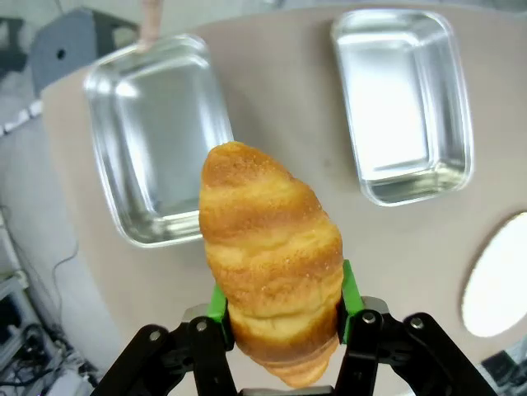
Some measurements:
Can you tell how far the croissant is from the camera?
[A] 11 cm [B] 18 cm
-> [A] 11 cm
What's the grasp width for the croissant?
[A] 5 cm [B] 2 cm [C] 3 cm
-> [A] 5 cm
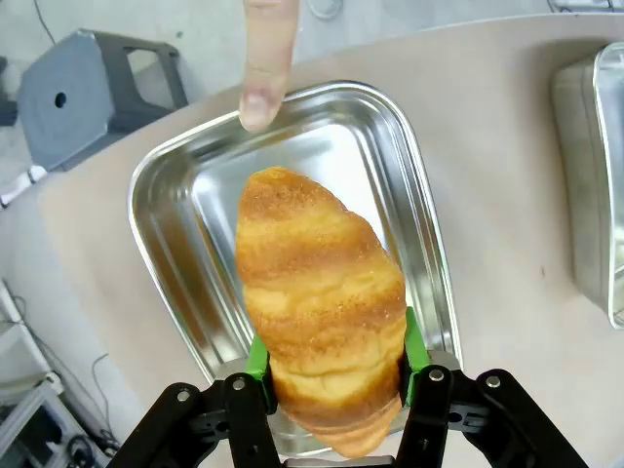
Can you tell how far the bread is from the camera?
[A] 18 cm [B] 11 cm
-> [B] 11 cm
What's the grasp width for the bread?
[A] 3 cm [B] 5 cm
-> [B] 5 cm
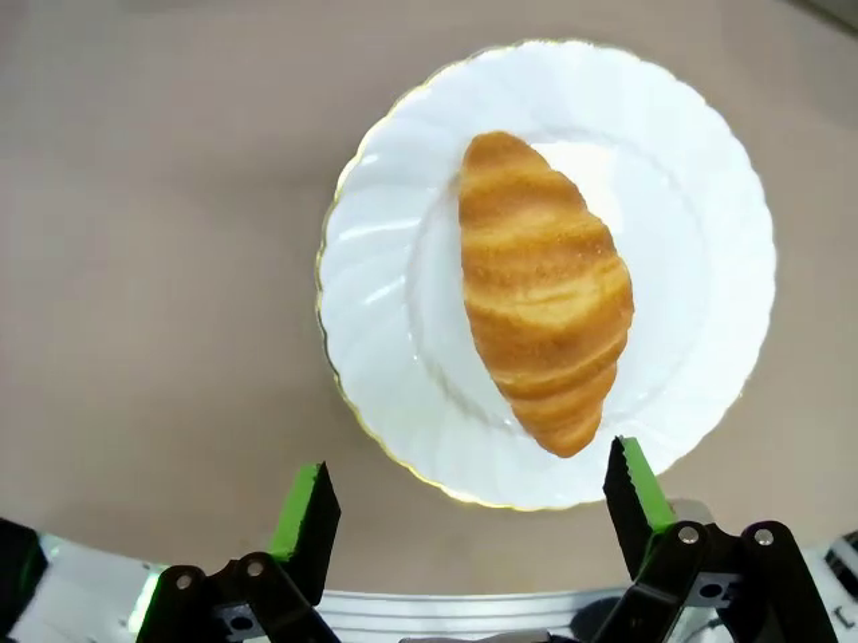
Can you tell how far the golden-brown croissant is from the camera?
[A] 69 cm [B] 43 cm [C] 17 cm [D] 27 cm
-> [C] 17 cm
What's the grasp width for the golden-brown croissant?
[A] 13 cm [B] 7 cm [C] 2 cm [D] 4 cm
-> [B] 7 cm
